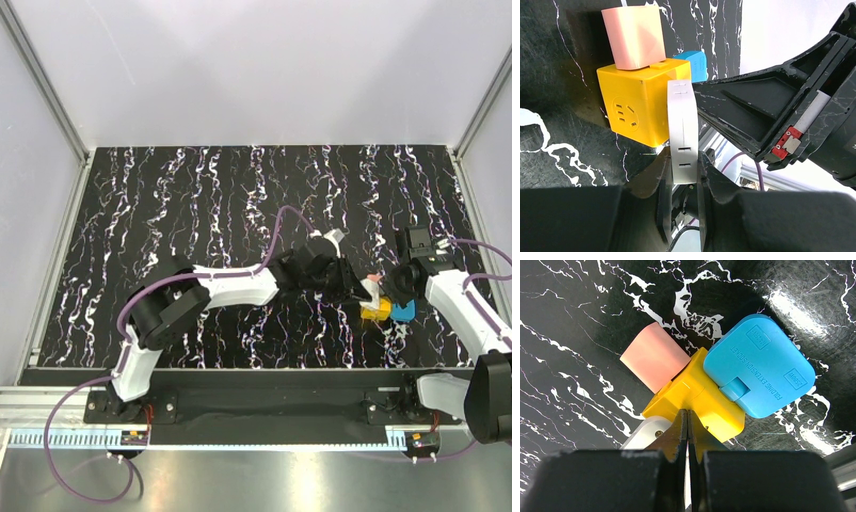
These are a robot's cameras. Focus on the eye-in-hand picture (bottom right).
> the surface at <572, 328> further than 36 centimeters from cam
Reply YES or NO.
NO
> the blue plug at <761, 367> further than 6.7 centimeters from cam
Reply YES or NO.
YES
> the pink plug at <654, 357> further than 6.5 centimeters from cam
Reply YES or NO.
YES
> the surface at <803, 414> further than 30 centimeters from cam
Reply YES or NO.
NO
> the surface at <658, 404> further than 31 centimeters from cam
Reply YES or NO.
NO
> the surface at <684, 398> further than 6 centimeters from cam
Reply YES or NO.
YES
